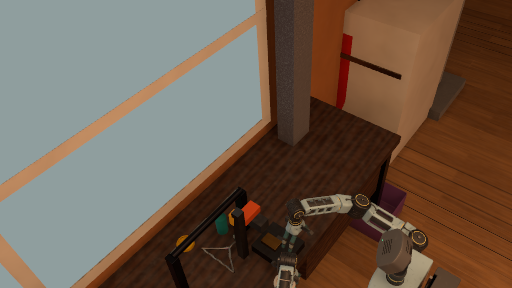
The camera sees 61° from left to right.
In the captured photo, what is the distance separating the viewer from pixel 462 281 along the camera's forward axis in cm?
286.8

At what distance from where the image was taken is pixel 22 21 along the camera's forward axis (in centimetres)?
129.1

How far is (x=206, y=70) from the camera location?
2.050 metres

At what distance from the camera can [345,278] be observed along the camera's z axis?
292.8 centimetres

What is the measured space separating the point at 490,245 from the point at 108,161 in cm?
262.6

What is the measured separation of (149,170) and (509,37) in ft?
14.554

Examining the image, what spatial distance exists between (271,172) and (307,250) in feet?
1.814

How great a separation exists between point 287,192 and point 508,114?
2.600m

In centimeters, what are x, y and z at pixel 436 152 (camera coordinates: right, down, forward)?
(150.9, 7.1, 366.5)

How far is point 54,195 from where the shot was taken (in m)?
1.661

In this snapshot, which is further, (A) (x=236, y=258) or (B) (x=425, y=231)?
(B) (x=425, y=231)

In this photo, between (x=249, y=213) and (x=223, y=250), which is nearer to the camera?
(x=249, y=213)

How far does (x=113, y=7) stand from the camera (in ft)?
4.961

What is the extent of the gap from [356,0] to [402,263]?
82.70 inches

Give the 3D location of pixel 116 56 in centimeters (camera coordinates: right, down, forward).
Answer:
(-51.3, -32.1, 161.1)

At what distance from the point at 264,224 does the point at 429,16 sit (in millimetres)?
1801

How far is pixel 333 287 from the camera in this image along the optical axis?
288.9 cm

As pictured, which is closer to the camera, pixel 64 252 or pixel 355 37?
pixel 64 252

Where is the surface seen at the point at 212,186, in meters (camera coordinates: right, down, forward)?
(-0.252, 0.246, 2.540)

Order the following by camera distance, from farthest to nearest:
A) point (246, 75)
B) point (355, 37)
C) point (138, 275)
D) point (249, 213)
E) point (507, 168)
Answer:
point (507, 168) > point (355, 37) > point (246, 75) > point (138, 275) > point (249, 213)

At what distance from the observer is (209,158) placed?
7.843 ft

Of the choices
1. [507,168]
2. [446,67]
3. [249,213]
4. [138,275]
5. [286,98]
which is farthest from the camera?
[446,67]

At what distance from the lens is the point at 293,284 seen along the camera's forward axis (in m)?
1.996
